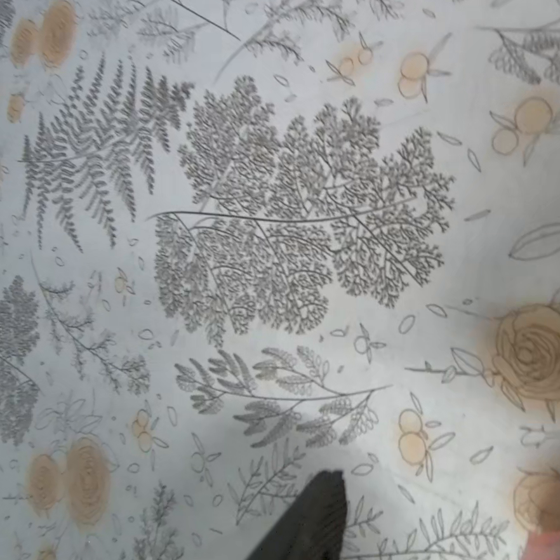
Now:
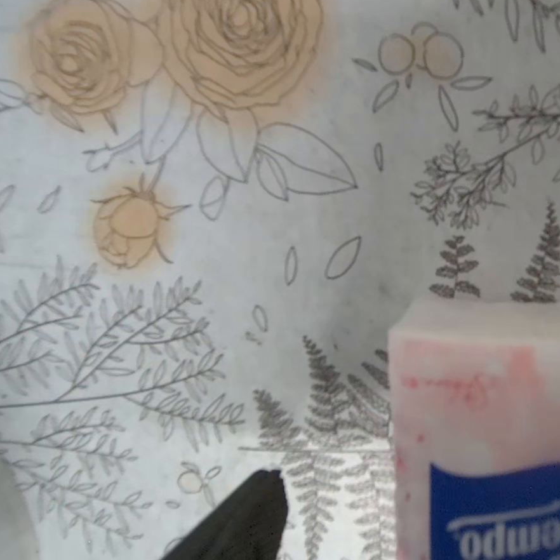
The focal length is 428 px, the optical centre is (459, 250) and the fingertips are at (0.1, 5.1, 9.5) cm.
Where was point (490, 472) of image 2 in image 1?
out of view
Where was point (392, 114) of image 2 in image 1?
out of view
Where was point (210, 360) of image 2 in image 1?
out of view
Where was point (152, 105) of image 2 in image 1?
out of view
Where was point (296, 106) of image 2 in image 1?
out of view
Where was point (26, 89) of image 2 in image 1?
[485, 364]
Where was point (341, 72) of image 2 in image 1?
out of view
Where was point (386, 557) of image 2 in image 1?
out of view
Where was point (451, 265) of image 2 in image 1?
out of view
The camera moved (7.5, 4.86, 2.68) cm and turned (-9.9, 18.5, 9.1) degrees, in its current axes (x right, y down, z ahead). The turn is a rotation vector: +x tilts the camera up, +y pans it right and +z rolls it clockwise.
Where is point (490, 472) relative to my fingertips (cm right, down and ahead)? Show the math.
Match in image 1: out of view, so can't triangulate
Depth ≈ 7.2 cm
Right of the camera ≈ 0.5 cm
Down from the camera ≈ 3.5 cm
Offset = (right, down, depth) − fingertips = (0.5, 3.5, 7.2) − (0.1, 5.1, 9.5) = (0.4, -1.6, -2.3) cm
Between the fingers? no
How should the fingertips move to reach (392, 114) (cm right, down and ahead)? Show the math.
Match in image 1: out of view, so can't triangulate
Depth ≈ 9.8 cm
Right of the camera ≈ -1.5 cm
Down from the camera ≈ -2.9 cm
Offset = (right, down, depth) − fingertips = (-1.5, -2.9, 9.8) − (0.1, 5.1, 9.5) = (-1.6, -8.0, 0.3) cm
Between the fingers? no
